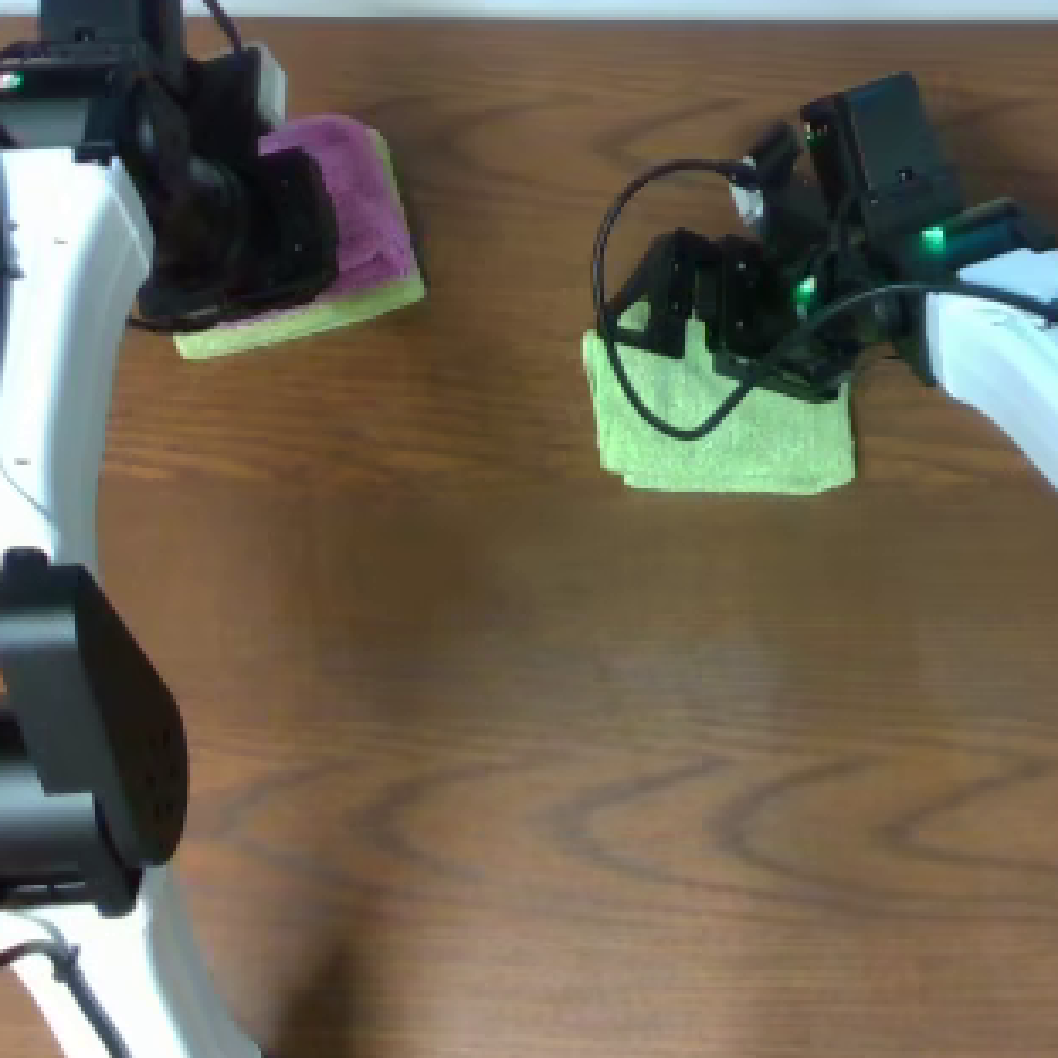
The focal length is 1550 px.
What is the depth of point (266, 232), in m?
0.737
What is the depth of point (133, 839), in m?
0.506
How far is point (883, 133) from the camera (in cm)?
73.2
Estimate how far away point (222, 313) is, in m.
0.767
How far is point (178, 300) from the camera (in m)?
0.759
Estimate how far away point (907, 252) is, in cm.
68.9
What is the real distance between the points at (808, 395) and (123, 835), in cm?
48.8
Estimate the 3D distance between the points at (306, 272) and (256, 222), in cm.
3.3
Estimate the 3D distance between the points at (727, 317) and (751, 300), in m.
0.023
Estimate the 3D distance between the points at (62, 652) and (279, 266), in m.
0.332
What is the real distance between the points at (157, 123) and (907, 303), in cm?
32.4
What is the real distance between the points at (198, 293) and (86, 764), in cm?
33.7
